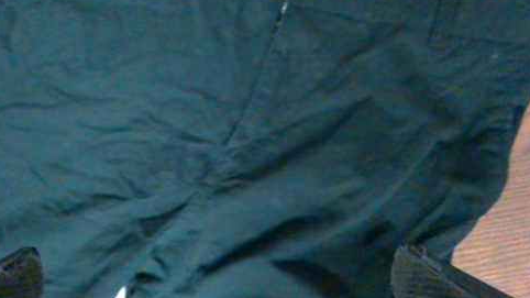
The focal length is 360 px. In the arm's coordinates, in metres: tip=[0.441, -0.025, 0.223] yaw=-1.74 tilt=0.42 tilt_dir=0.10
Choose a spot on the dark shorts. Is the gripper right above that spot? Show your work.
Dark shorts: at (214, 142)
Where the gripper would land: (245, 179)
Offset right in the picture ≈ -0.027 m
Offset up in the picture ≈ 0.034 m
Picture right, in the arm's axes = (cos(yaw), sin(yaw)) = (cos(-1.74), sin(-1.74)) = (-0.168, -0.986)
Picture up, in the arm's axes = (-sin(yaw), cos(yaw)) = (0.986, -0.168)
Move = offset right · picture right + offset up · picture up = -0.027 · (-0.168, -0.986) + 0.034 · (0.986, -0.168) = (0.038, 0.021) m
New position = tip + move = (0.441, -0.025) + (0.038, 0.021) = (0.479, -0.004) m
Distance to move = √(0.038² + 0.021²) = 0.043 m
Lined up (within 0.02 m)? 0.043 ≥ 0.02, so no
